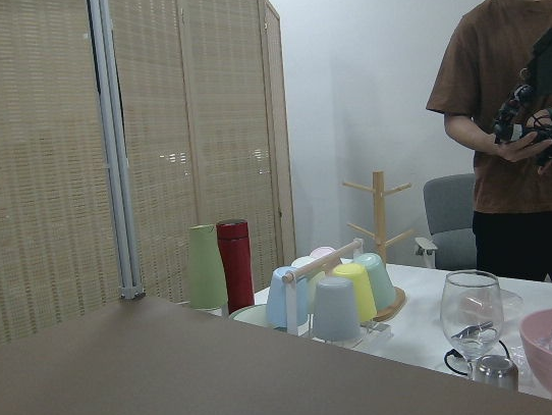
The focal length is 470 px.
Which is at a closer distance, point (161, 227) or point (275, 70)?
point (161, 227)

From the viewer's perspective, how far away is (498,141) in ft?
3.874

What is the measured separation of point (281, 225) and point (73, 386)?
1557 millimetres

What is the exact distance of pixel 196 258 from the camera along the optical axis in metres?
0.858

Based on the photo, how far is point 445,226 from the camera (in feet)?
7.055

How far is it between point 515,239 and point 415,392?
947mm

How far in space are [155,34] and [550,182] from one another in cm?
126.4

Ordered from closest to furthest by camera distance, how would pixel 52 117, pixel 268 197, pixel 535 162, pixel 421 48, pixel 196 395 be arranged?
1. pixel 196 395
2. pixel 535 162
3. pixel 52 117
4. pixel 268 197
5. pixel 421 48

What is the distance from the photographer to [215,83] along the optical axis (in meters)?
1.813

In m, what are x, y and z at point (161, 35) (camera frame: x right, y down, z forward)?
(-0.382, -0.575, 1.587)

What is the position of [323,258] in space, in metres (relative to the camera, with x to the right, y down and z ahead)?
(0.082, 0.088, 0.814)

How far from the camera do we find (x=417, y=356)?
804 mm

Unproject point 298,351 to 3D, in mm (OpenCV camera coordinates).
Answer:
(31, 193, 636)

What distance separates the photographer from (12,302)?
1.244m

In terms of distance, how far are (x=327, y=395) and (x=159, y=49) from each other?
4.468 feet

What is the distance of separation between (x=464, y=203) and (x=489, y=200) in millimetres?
828

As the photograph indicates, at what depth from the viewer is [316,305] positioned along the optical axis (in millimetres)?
734

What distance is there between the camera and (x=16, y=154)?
48.43 inches

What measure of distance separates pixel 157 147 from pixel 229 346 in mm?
1040

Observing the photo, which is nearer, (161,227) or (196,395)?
(196,395)

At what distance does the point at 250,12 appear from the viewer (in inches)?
75.88

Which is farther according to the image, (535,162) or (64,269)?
(64,269)

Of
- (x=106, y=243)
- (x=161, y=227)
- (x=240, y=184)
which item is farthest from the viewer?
(x=240, y=184)
